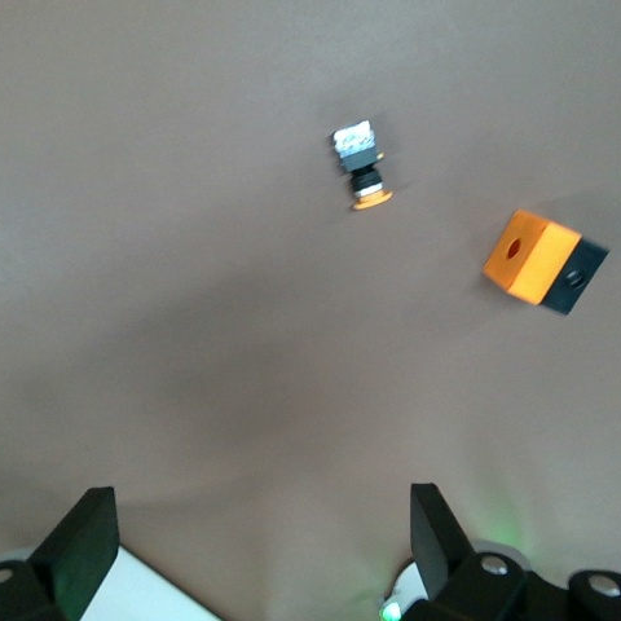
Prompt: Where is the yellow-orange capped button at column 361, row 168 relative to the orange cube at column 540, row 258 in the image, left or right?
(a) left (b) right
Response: a

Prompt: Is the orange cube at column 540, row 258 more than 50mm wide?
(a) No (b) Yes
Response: b

